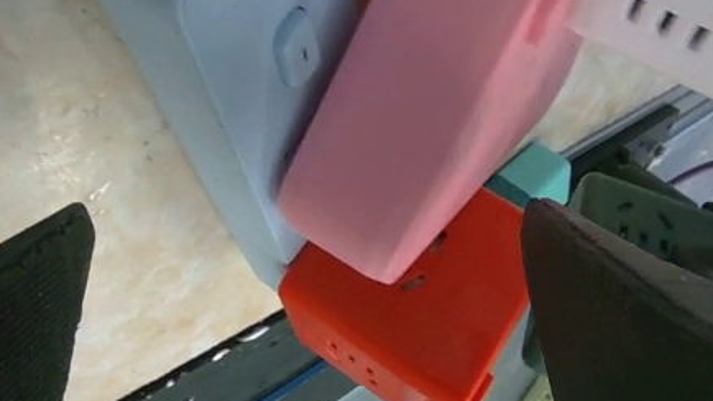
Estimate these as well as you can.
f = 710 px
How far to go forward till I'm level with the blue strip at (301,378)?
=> Looks like 5.3cm.
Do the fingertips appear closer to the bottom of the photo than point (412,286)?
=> No.
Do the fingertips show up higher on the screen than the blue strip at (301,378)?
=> Yes.
